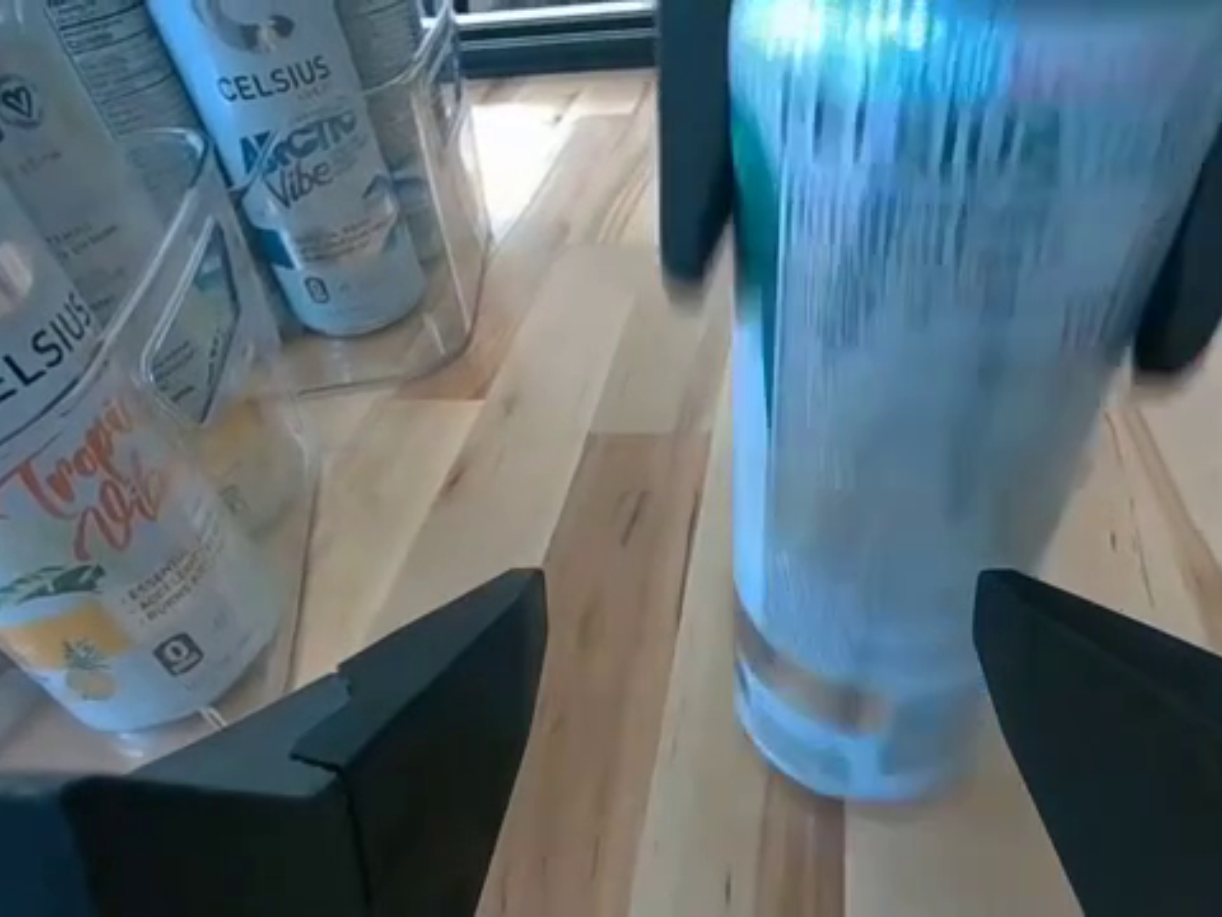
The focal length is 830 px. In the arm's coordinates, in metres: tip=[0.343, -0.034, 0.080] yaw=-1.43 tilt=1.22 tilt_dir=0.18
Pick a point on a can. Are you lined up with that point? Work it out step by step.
Can: pixel (260, 52)
Going straight down, the gripper lands at: (794, 897)
Gap right in the image: about -0.150 m
Gap up in the image: about 0.221 m
Image right, in the arm's axes = (cos(yaw), sin(yaw)) = (cos(-1.43), sin(-1.43)) = (0.140, -0.990)
Image up, in the arm's axes = (-sin(yaw), cos(yaw)) = (0.990, 0.140)
Move = gap right * image right + gap up * image up = -0.150 * (0.140, -0.990) + 0.221 * (0.990, 0.140) = (0.198, 0.179) m
Target = tip + move = (0.343, -0.034) + (0.198, 0.179) = (0.541, 0.145) m
Distance to move = sqrt(0.198^2 + 0.179^2) = 0.267 m
Lined up (within 0.02 m)? 0.267 >= 0.02, so no
